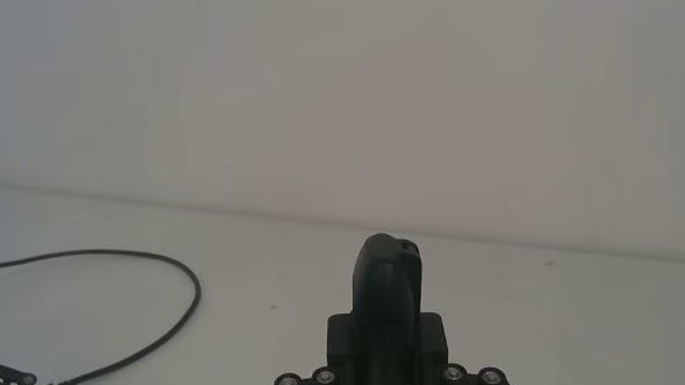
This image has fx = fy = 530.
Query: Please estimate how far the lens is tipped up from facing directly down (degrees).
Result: 68 deg.
